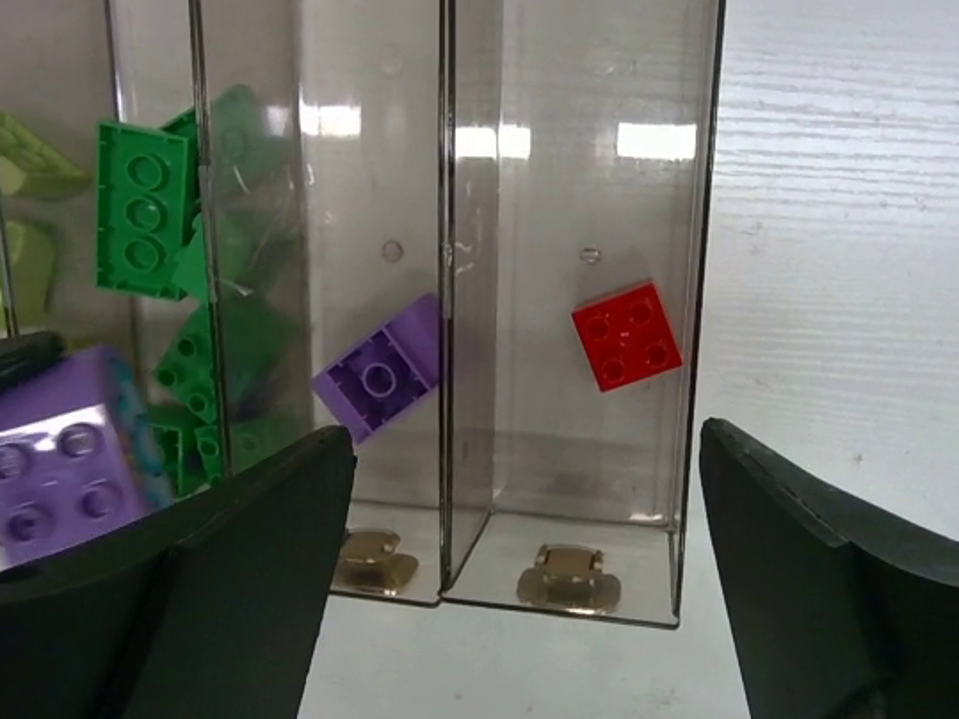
If the robot picked up the purple studded brick near 381,376, would it need to carry it left or right to reach the green lego near 148,177?
(A) right (B) left
Answer: B
From the camera's perspective, does the green brick near 34,171 sit right or left of the hand?
(A) left (B) right
Answer: A
Which vertical direction in the frame gets the green brick near 34,171 over to the purple studded brick near 381,376?
(A) down (B) up
Answer: A
